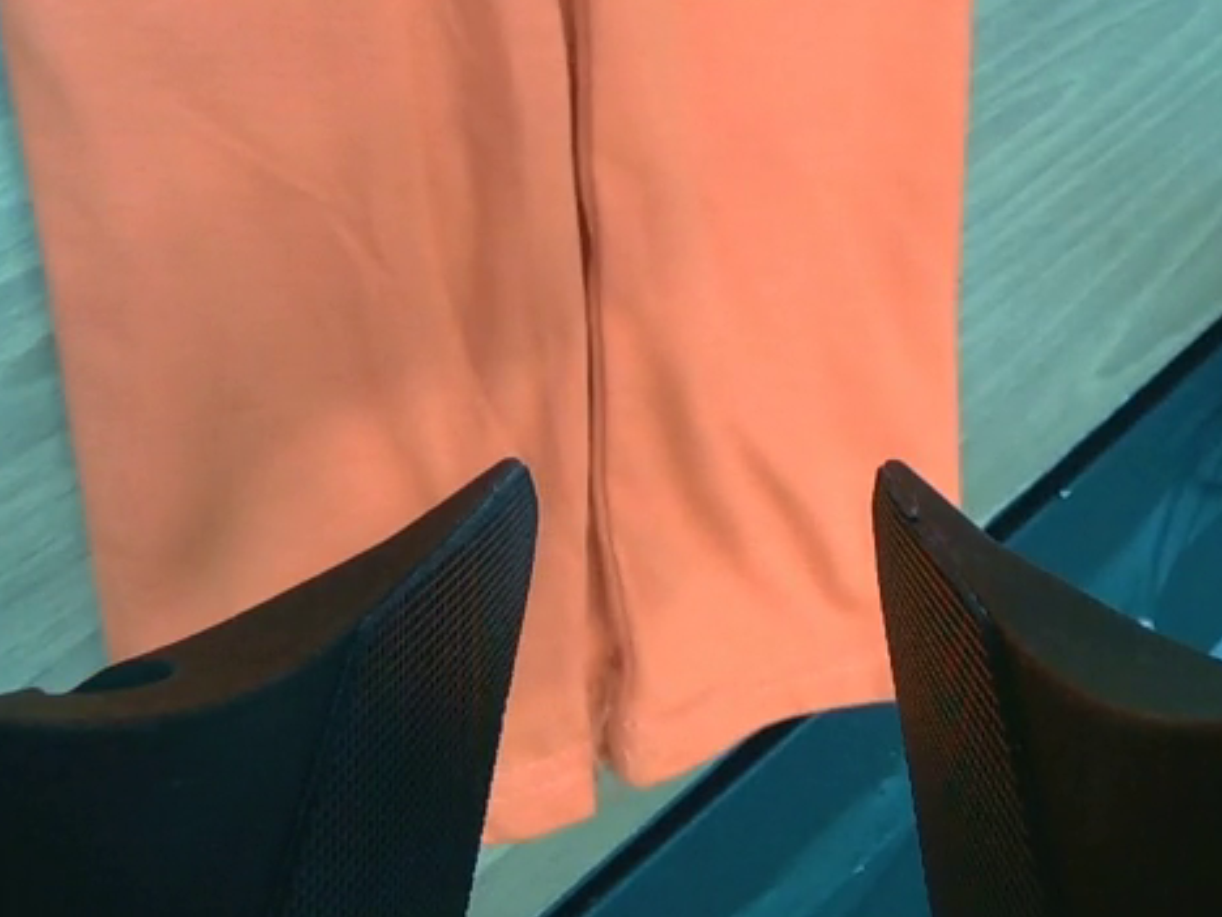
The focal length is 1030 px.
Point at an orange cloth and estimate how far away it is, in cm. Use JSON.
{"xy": [486, 74], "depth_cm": 20.3}
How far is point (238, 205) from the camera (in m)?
0.187
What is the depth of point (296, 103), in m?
0.189
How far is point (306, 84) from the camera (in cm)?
18.9
